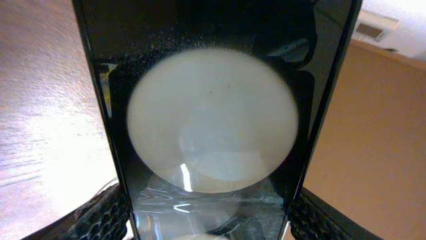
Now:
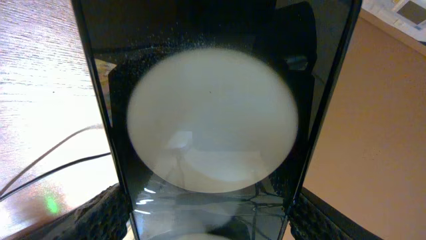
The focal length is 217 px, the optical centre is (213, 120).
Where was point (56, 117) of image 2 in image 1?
[91, 176]
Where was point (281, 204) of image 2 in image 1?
moved
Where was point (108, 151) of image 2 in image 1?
hidden
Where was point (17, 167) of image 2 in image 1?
hidden
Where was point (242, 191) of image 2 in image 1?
moved
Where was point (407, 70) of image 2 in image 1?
[381, 74]
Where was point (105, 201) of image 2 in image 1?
on the gripper
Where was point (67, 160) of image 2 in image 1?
hidden
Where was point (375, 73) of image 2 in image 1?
[354, 81]
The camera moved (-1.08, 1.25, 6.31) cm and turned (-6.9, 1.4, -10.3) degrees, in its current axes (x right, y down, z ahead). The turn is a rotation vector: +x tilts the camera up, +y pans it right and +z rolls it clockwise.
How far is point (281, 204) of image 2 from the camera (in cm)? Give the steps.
Same point in image 1: it moved, so can't triangulate
Depth by eye ≈ 9.4 cm
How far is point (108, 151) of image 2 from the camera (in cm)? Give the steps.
Same point in image 1: hidden, so can't triangulate
Depth by eye ≈ 37.1 cm
